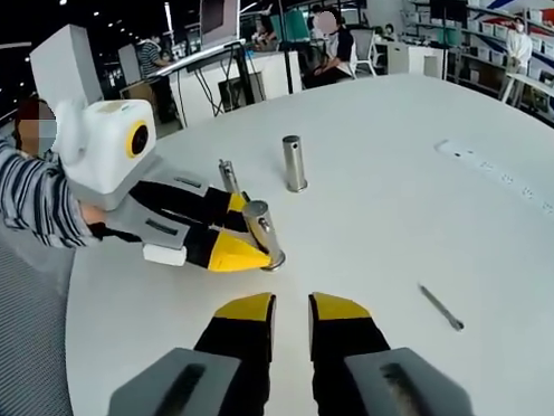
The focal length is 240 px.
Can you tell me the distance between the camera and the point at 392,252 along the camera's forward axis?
0.635 ft

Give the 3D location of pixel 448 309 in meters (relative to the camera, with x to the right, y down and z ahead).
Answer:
(0.134, 0.083, 0.138)

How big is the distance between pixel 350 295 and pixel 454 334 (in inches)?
3.73

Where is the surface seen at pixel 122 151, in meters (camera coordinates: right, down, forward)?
(-0.103, -0.035, 0.129)

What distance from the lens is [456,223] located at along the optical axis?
0.649ft

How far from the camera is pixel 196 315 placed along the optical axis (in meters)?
0.18

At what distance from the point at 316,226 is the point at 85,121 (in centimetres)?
22.0

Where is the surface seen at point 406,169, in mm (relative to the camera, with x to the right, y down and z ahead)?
(172, -49, 279)

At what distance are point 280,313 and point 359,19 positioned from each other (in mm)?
6296

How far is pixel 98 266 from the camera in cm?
22.7

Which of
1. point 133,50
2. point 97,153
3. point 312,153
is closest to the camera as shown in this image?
point 97,153

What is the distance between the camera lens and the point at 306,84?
2244 millimetres

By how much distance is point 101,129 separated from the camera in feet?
0.36

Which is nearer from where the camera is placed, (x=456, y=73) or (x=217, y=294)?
(x=217, y=294)

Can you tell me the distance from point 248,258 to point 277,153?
223 mm

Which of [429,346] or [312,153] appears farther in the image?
[312,153]

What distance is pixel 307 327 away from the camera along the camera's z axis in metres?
0.16

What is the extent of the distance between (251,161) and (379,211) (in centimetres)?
20.1

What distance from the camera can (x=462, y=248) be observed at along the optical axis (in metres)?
0.17

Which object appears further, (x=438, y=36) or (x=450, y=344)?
(x=438, y=36)

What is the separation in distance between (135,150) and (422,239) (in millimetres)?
256

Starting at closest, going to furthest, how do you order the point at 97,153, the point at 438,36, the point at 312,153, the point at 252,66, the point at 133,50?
1. the point at 97,153
2. the point at 312,153
3. the point at 252,66
4. the point at 438,36
5. the point at 133,50

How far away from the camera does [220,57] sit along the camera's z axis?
600mm
